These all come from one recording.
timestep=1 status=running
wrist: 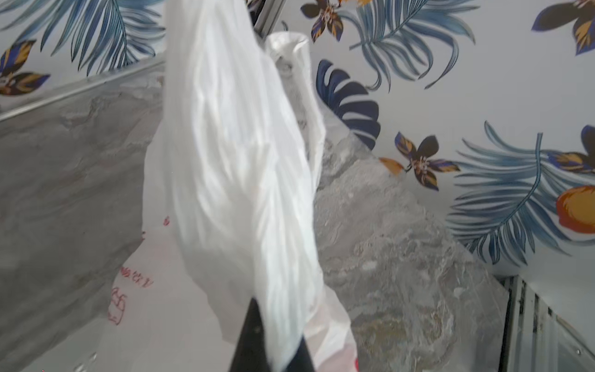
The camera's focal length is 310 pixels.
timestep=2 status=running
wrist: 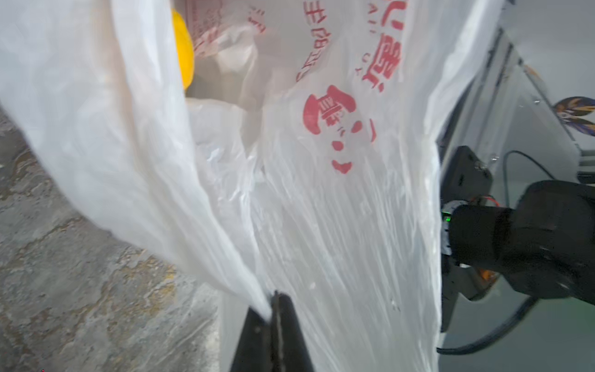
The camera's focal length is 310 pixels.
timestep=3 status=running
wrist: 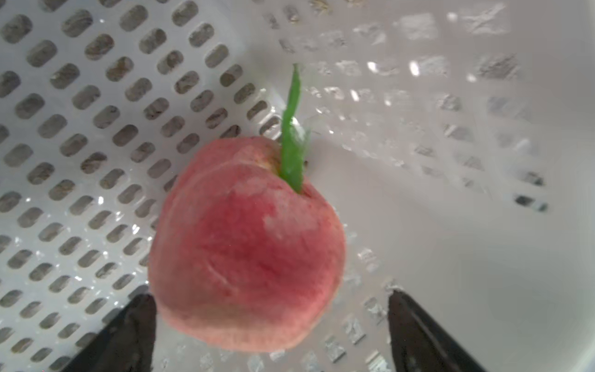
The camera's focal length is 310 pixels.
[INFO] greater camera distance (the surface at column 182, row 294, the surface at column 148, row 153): the surface at column 148, row 153
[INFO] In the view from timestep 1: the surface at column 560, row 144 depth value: 50.9 cm
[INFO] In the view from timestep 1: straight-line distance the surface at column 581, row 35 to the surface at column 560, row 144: 15.5 cm
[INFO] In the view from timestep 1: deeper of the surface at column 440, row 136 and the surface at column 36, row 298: the surface at column 440, row 136
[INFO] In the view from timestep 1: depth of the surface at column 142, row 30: 44.5 cm
